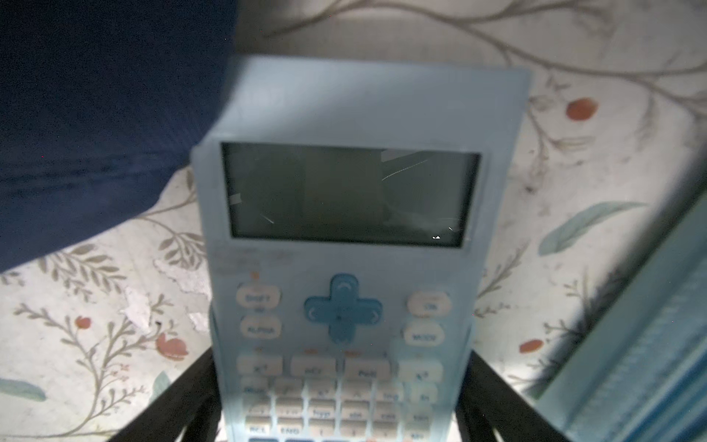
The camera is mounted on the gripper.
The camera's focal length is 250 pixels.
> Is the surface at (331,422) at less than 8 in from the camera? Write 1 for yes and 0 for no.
1
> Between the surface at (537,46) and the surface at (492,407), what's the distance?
about 3.7 in
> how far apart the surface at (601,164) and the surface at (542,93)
about 1.1 in
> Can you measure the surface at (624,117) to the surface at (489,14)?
about 1.8 in
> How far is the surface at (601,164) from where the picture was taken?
about 2.8 in
